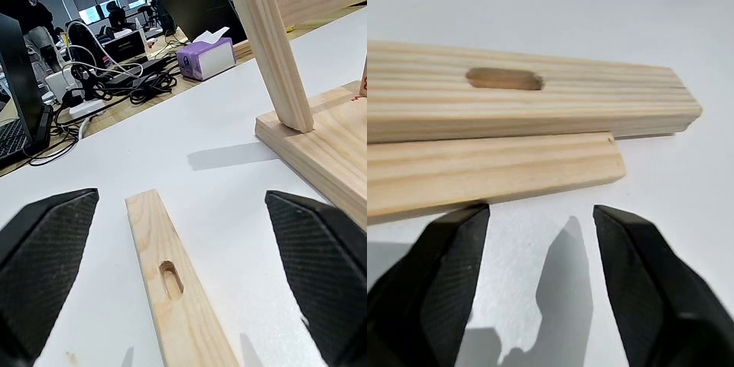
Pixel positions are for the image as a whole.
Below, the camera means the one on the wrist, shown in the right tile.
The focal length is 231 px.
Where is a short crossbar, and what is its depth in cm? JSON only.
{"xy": [465, 172], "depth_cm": 9.7}
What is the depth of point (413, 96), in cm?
8.9
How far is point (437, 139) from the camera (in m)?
0.097
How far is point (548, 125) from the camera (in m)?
0.112
